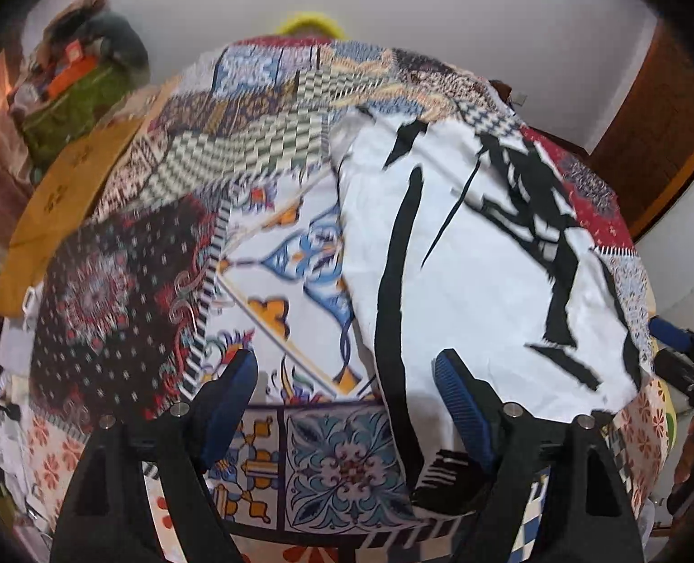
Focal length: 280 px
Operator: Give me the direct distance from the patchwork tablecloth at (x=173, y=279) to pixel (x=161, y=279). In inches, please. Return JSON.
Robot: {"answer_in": 0.6}
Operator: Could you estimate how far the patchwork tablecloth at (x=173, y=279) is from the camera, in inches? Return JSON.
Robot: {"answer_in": 7.7}
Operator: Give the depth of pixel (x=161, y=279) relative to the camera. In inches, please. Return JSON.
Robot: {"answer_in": 7.7}
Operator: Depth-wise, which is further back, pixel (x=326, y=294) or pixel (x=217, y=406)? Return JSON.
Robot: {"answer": "pixel (x=326, y=294)"}
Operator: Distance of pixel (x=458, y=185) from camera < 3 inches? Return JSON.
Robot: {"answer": false}
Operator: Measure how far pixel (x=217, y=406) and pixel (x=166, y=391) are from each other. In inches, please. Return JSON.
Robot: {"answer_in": 4.3}
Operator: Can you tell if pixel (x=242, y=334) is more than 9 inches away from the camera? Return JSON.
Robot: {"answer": false}
